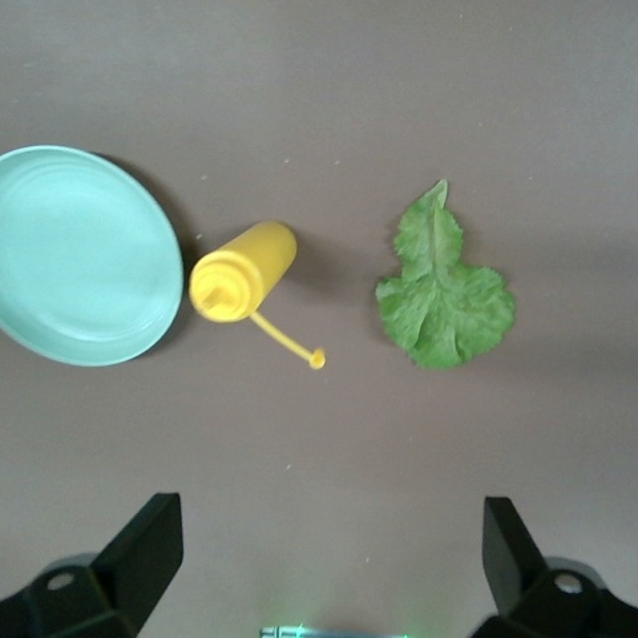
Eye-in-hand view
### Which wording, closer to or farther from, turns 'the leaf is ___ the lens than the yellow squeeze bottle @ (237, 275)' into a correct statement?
farther from

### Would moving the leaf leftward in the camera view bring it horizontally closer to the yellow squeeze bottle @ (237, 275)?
yes

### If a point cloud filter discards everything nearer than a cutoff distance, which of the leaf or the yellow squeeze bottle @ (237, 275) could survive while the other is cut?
the leaf

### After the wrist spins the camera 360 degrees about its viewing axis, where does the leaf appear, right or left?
right

